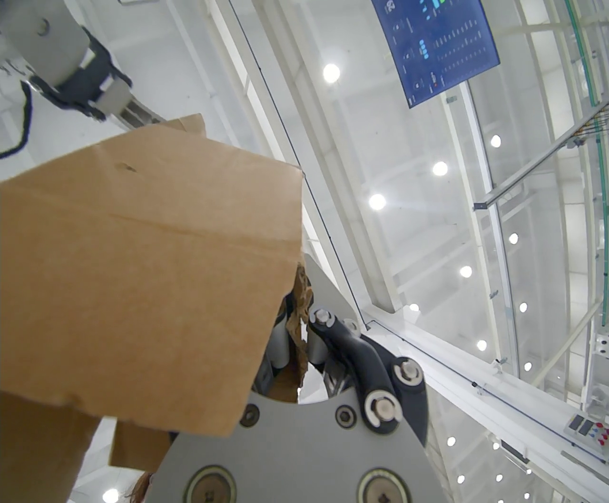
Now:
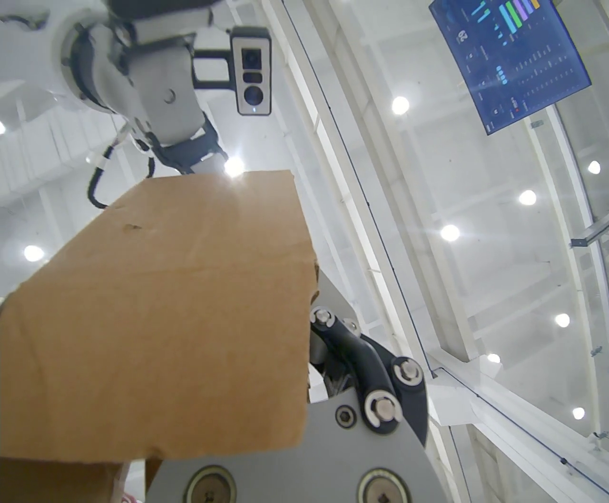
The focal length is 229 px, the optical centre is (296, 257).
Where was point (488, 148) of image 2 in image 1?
[409, 121]
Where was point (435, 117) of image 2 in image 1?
[364, 89]
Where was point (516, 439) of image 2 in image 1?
[436, 371]
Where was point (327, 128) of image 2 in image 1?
[258, 92]
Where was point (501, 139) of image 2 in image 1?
[421, 113]
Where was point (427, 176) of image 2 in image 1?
[357, 147]
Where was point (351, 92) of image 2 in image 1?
[282, 53]
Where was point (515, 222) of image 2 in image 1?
[430, 190]
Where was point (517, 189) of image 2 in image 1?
[432, 160]
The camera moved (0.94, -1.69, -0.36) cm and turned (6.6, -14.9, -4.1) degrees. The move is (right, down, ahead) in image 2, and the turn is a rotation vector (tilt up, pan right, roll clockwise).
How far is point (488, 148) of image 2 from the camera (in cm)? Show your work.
In image 1: (409, 121)
Lens distortion: too large to triangulate
Estimated depth: about 397.0 cm
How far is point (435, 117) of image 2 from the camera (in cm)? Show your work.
In image 1: (364, 89)
Lens distortion: too large to triangulate
Estimated depth: about 410.8 cm
